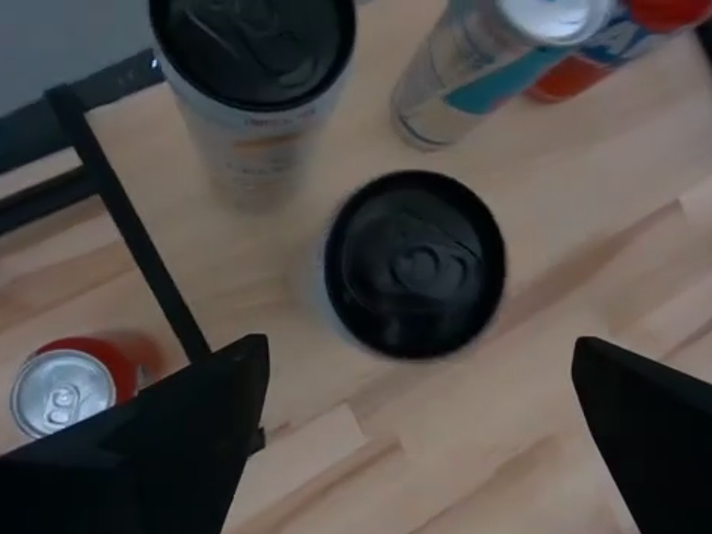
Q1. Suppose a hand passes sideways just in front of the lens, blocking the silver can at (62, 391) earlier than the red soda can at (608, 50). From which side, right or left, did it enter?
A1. left

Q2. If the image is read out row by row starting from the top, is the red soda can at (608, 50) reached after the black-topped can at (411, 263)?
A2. no

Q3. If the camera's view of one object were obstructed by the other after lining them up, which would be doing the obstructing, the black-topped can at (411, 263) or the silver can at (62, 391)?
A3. the black-topped can

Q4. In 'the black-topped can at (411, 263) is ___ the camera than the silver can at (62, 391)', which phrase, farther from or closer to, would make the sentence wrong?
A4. farther from

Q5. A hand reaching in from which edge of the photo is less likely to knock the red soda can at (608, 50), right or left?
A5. left

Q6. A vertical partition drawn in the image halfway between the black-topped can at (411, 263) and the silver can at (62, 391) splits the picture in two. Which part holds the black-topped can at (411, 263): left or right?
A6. right

